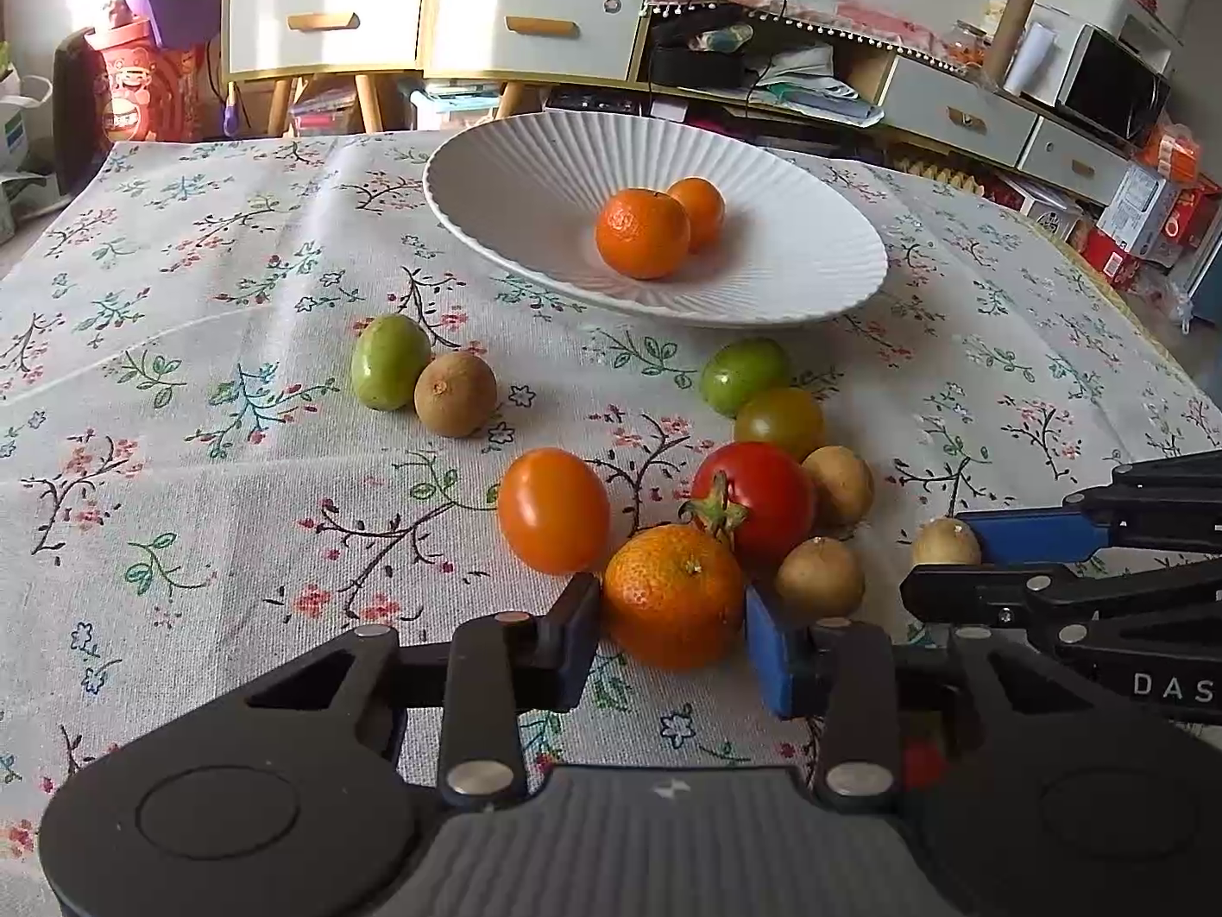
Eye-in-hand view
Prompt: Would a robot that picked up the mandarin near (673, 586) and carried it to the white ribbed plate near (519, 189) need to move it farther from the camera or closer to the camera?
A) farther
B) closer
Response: A) farther

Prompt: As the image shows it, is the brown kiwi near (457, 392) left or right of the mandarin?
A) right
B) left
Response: B) left

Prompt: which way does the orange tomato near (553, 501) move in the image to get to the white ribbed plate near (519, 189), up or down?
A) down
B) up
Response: B) up

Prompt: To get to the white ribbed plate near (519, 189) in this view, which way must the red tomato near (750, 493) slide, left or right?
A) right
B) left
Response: B) left

